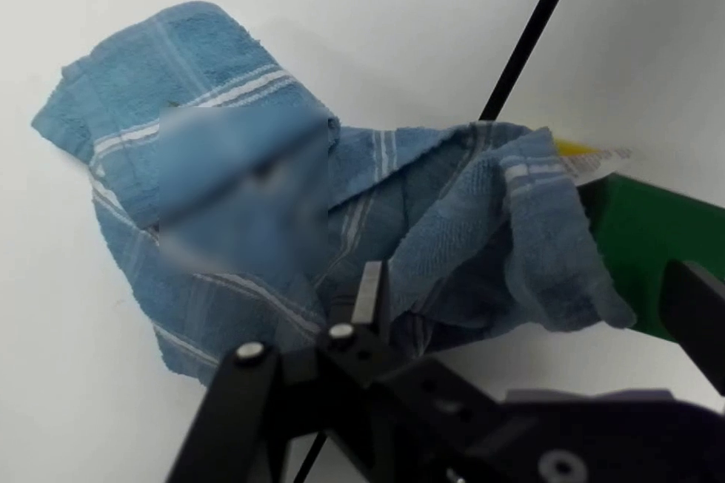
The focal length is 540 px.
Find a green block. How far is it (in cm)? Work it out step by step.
Position in the image: (655, 226)
Edges: (632, 307), (669, 191)
Span in pixels = √((669 - 632)² + (307 - 191)²) = 122 px
Physical span ≈ 4.2 cm
Depth = focal length × physical span / span in pixels = 540 × 4.2 / 122 = 18.6 cm
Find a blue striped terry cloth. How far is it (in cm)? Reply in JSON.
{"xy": [286, 195], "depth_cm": 29.3}
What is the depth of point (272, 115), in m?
0.281
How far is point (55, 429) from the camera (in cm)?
38.4
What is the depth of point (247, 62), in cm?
28.2
